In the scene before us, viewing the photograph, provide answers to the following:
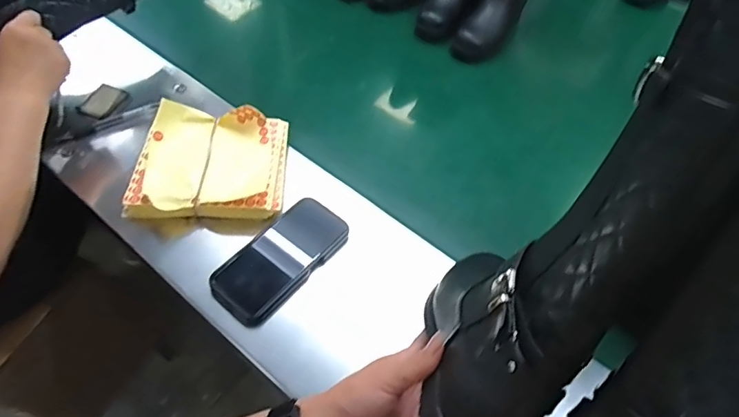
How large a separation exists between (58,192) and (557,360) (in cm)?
77.5

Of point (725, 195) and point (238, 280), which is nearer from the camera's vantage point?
point (725, 195)

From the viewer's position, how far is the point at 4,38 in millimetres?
562

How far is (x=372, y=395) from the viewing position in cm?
36.4

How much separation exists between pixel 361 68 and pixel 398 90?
0.072m

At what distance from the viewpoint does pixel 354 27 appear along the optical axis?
0.961 m

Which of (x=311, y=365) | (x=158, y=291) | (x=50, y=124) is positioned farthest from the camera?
(x=158, y=291)

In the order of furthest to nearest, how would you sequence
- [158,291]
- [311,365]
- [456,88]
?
[158,291], [456,88], [311,365]

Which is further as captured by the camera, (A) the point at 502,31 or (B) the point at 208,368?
(B) the point at 208,368

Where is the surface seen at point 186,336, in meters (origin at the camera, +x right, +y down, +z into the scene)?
(-0.459, 0.321, 1.188)

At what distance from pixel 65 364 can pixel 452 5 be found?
0.960 metres

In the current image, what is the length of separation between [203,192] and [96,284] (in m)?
0.412

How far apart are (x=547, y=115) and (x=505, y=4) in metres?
0.209

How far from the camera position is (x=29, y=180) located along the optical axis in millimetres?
550

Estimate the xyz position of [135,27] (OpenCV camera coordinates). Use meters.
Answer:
(-0.486, -0.376, 0.983)

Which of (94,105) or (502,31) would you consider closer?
(94,105)

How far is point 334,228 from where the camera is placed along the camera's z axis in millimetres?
583

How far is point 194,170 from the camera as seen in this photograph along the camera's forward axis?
60.2 centimetres

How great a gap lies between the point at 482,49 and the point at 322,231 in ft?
1.588

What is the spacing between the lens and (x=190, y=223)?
0.604 meters

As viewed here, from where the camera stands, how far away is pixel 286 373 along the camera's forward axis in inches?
19.12

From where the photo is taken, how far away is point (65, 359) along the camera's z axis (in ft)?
2.775

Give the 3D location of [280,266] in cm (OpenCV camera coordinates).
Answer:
(-10.1, 6.6, 53.8)
